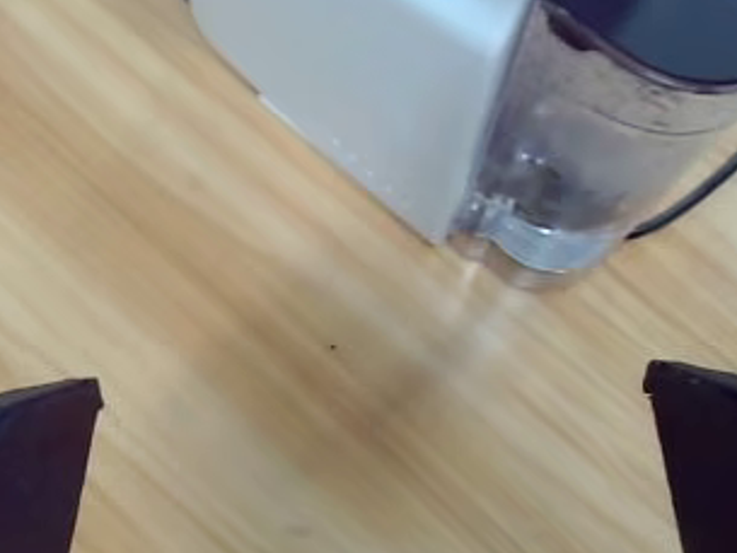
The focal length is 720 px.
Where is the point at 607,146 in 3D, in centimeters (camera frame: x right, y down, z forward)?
(7.8, -4.1, 24.9)

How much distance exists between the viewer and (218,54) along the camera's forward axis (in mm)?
413

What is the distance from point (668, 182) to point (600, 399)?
0.119 metres

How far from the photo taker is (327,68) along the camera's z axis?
329 millimetres

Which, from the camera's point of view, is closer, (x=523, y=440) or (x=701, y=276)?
(x=523, y=440)

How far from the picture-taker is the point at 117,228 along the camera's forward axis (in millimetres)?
372

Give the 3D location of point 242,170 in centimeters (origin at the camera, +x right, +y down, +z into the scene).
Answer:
(-6.5, -5.4, 38.8)

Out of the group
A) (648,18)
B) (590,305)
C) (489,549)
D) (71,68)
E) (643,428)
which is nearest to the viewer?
(648,18)

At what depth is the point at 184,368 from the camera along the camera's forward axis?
34.6 centimetres

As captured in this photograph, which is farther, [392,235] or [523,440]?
[392,235]

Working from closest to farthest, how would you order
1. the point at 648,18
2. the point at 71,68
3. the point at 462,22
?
the point at 648,18
the point at 462,22
the point at 71,68

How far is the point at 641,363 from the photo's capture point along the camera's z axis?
1.173 ft

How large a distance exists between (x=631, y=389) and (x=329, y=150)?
19.3 centimetres

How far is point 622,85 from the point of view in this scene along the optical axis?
22.2 centimetres

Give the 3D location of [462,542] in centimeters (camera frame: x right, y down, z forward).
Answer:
(4.4, 12.3, 32.0)

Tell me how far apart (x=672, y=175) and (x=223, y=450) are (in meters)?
0.221

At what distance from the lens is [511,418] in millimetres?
344

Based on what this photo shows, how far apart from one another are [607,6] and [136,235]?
24.4 cm

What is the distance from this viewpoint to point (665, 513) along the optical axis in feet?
1.080

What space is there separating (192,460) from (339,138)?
170mm

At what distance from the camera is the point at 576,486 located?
1.090 ft

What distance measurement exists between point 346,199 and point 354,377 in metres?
0.095

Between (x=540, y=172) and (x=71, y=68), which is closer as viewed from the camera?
(x=540, y=172)
